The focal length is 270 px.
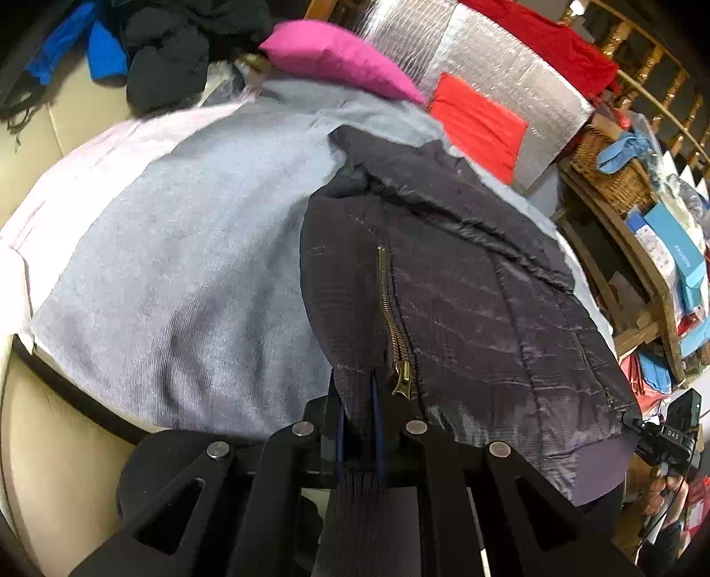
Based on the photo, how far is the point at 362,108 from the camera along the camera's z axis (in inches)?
18.28

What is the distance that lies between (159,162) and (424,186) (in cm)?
33.6

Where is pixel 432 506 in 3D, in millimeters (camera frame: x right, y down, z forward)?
(18, 46, 48)

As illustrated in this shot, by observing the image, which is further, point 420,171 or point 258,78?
point 258,78

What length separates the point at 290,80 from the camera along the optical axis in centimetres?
40.7

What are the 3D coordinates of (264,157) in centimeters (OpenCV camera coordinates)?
(-10.9, -18.6, 29.5)

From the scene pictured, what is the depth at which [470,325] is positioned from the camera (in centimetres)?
24.2

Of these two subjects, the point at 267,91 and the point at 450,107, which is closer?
the point at 267,91

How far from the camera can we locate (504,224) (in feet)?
1.123

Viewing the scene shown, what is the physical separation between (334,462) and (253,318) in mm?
119

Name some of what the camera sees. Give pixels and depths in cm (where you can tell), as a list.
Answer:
- red cushion [479, 124]: 70.4 cm
- grey blanket [178, 249]
- cream sofa [53, 444]
- dark quilted jacket [466, 289]: 27.2 cm
- silver padded sheet [510, 76]
- pink pillow [337, 58]

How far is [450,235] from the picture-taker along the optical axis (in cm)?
31.3

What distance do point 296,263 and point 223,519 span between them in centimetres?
17.8

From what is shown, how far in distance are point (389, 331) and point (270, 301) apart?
81mm

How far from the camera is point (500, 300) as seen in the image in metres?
0.287

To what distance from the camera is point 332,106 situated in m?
0.449

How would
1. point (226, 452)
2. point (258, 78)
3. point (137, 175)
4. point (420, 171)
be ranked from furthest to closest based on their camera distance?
point (258, 78) > point (420, 171) > point (137, 175) > point (226, 452)

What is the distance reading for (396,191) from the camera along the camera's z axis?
0.279 meters
